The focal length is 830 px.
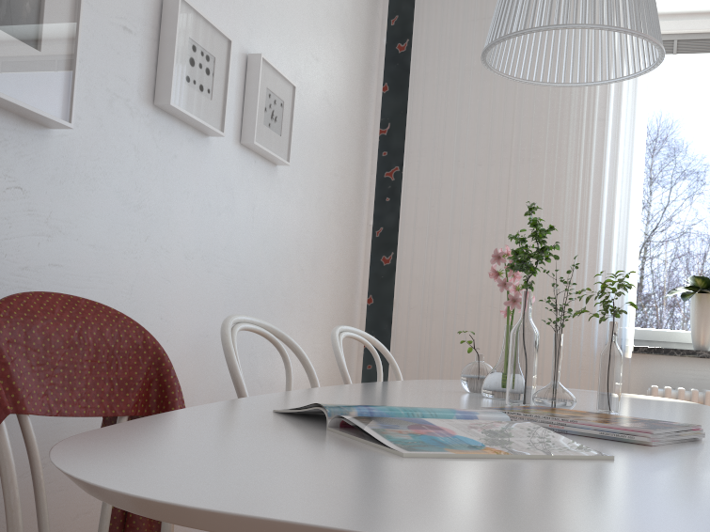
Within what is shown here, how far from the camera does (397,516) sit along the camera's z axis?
54 cm

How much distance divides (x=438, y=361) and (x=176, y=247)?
6.00 ft

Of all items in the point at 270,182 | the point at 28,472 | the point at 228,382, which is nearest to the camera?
the point at 28,472

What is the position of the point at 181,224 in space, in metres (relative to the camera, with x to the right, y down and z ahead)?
(-0.45, -0.11, 2.18)

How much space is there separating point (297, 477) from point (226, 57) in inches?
71.8

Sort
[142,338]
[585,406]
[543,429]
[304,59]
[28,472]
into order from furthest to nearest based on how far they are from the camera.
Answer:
1. [304,59]
2. [585,406]
3. [28,472]
4. [142,338]
5. [543,429]

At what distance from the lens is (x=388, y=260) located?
3.89 m

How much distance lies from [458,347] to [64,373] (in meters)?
2.52

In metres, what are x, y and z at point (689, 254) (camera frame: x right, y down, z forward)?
(1.50, -0.05, 3.78)

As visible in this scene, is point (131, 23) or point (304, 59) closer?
point (131, 23)

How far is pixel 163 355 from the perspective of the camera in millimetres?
1500

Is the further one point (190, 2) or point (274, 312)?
point (274, 312)

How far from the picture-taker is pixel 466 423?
101cm

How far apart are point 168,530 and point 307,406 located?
20.2 inches

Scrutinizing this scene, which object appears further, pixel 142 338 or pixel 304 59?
pixel 304 59

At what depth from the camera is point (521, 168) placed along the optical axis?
3674 mm

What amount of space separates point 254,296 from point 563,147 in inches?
66.0

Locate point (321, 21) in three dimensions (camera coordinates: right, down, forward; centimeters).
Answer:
(-13, -91, 318)

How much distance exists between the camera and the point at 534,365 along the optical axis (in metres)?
1.67

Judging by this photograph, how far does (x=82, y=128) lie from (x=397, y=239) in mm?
2288

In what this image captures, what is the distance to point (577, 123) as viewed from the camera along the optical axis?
3628 mm

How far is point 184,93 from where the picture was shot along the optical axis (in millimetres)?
2087

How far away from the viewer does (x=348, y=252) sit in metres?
3.66
